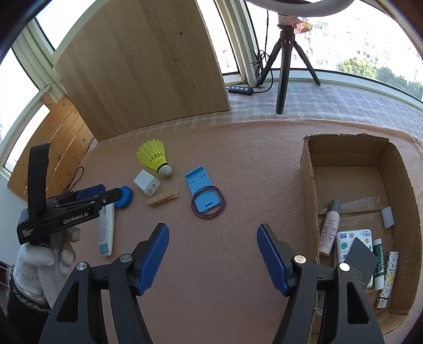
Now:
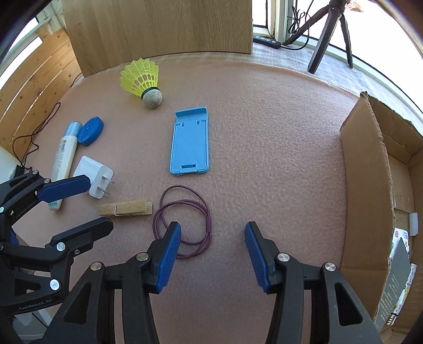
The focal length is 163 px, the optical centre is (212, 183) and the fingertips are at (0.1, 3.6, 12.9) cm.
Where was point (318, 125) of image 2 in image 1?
[282, 167]
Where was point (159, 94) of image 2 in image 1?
[169, 168]
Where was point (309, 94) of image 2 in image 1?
[275, 140]
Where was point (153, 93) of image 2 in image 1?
[164, 169]
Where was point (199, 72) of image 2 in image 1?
[193, 141]
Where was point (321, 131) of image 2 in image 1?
[284, 171]
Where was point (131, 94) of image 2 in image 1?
[148, 166]
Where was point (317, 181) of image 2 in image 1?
[281, 211]
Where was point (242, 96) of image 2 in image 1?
[225, 158]
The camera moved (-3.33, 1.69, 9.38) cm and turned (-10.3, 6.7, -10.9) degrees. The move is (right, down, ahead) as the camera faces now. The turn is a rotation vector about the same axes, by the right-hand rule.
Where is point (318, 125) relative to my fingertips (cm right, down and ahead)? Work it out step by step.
Match in image 1: (282, 167)
Lens distortion: too large to triangulate
Depth by eye ≈ 15.0 cm
Right of the camera ≈ 12.1 cm
Down from the camera ≈ -6.6 cm
Offset = (right, down, depth) - fingertips = (12.1, -6.6, 15.0) - (0.1, 3.6, 12.9) = (12.0, -10.2, 2.1) cm
Would closing now pinch that exact spot? no
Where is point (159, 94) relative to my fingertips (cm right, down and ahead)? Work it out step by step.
Match in image 1: (169, 168)
Lens distortion: too large to triangulate
Depth by eye ≈ 17.7 cm
Right of the camera ≈ -6.7 cm
Down from the camera ≈ -11.2 cm
Offset = (right, down, depth) - fingertips = (-6.7, -11.2, 17.7) - (0.1, 3.6, 12.9) = (-6.8, -14.8, 4.8) cm
Would closing now pinch that exact spot? no
